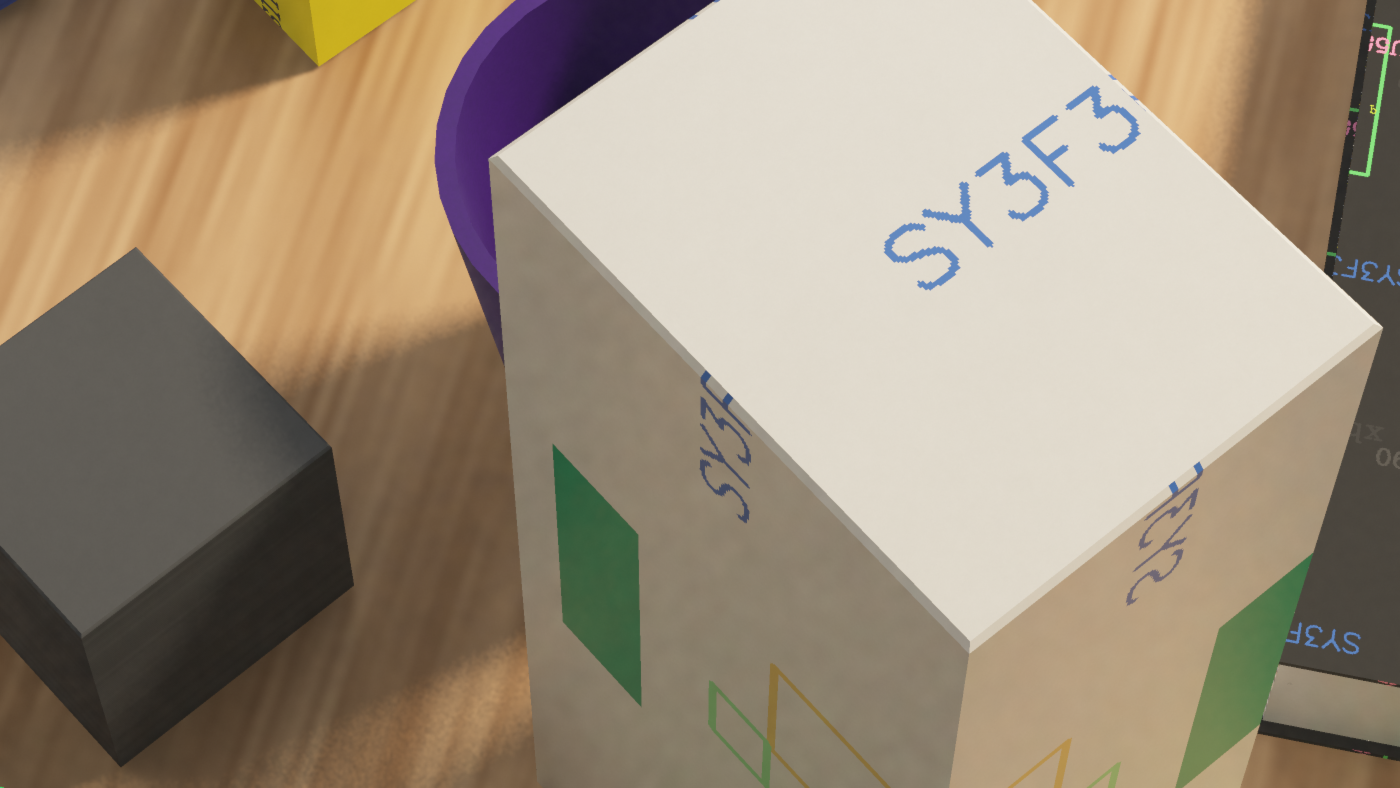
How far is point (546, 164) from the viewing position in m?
0.453

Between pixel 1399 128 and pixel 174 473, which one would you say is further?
pixel 1399 128

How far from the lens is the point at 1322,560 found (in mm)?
602

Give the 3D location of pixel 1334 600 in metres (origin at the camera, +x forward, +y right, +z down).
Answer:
(0.598, 0.096, 0.031)

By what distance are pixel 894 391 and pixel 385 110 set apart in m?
0.250

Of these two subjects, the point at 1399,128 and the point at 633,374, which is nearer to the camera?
the point at 633,374

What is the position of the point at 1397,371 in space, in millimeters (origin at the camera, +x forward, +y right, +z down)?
(618, 109, -4)

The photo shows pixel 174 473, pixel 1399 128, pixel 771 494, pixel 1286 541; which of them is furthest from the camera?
pixel 1399 128

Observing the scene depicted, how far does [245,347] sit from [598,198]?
209mm

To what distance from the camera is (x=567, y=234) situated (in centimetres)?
44.9

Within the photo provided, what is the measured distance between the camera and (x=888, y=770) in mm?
470

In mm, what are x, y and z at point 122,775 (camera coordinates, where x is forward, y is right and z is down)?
(612, -90, 59)

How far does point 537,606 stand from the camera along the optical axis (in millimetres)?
551

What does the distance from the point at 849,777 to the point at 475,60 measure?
15.1cm

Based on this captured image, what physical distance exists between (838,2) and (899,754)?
0.089 m

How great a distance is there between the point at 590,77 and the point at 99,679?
0.119 m

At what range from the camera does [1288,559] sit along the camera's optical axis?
19.19 inches

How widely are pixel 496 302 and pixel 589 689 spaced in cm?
6.0

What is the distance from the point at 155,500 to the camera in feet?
1.911

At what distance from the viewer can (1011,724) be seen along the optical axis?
0.455 meters

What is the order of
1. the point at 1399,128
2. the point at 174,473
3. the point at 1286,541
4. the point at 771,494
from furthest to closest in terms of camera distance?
the point at 1399,128, the point at 174,473, the point at 1286,541, the point at 771,494

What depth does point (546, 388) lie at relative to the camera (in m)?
0.489
